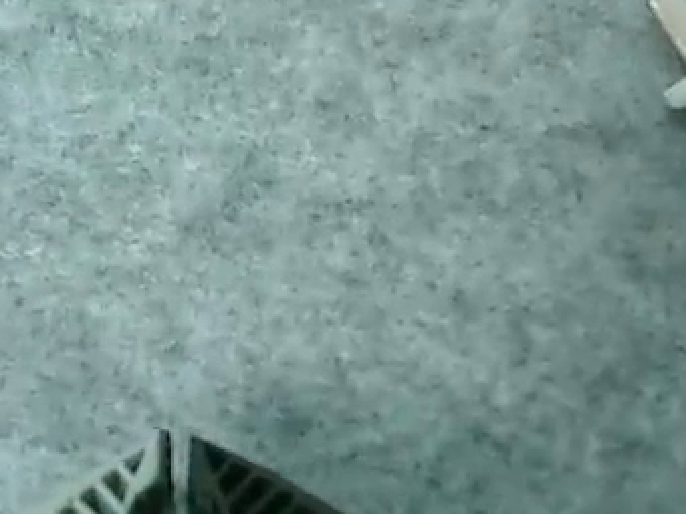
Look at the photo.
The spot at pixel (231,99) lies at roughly 0.150 m from the camera.
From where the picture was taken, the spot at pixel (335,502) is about 0.137 m away.
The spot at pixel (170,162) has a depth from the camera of 0.146 m.
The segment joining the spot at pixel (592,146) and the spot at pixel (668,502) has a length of 0.056 m.
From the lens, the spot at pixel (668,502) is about 0.141 m away.
